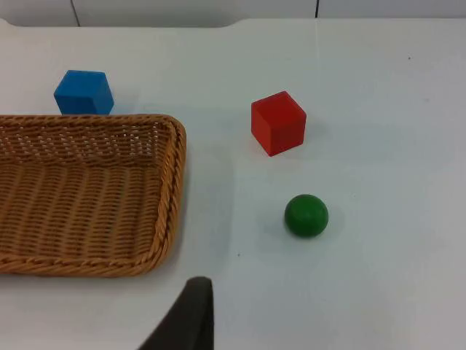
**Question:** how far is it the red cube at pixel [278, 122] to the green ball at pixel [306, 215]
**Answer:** About 0.12 m.

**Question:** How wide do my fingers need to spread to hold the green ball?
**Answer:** About 0.04 m.

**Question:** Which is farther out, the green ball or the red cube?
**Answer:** The red cube.

